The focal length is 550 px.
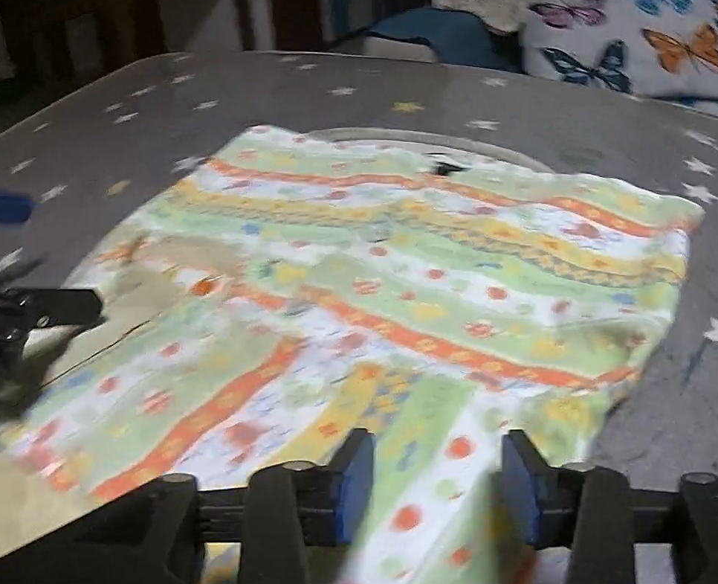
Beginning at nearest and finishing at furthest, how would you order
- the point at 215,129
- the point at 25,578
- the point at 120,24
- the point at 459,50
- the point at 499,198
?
the point at 25,578 → the point at 499,198 → the point at 215,129 → the point at 459,50 → the point at 120,24

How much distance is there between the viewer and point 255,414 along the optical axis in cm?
19.7

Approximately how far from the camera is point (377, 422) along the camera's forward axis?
0.189 meters

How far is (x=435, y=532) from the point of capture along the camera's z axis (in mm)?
160

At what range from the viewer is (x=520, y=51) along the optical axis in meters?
1.418

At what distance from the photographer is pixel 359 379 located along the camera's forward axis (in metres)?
0.206

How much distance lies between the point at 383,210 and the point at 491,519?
0.202m

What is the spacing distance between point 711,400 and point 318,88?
0.452 metres

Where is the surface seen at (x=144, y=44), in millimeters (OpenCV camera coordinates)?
(-1192, -1321, 2625)

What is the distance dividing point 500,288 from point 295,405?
0.384 feet

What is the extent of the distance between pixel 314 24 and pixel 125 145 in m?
2.341

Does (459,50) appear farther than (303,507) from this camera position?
Yes

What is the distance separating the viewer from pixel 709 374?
0.659ft

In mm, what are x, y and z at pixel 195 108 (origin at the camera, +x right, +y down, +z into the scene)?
(-168, -182, 521)

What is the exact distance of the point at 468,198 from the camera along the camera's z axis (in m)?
0.328

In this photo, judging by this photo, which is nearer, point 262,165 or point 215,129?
point 262,165

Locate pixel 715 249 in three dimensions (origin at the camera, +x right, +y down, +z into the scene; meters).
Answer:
(0.200, -0.026, 0.267)

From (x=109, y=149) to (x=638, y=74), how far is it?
1.233 m

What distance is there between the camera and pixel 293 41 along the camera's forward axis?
2.432 meters

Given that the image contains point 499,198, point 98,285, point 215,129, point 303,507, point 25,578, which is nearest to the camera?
point 25,578

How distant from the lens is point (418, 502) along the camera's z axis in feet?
0.550

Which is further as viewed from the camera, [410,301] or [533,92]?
[533,92]

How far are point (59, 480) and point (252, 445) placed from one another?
7.8 centimetres
